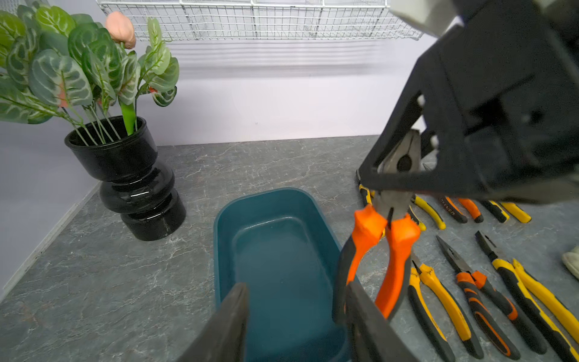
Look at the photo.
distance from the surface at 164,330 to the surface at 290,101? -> Around 534 mm.
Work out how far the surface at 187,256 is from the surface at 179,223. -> Around 71 mm.
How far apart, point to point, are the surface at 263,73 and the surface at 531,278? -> Around 637 mm.
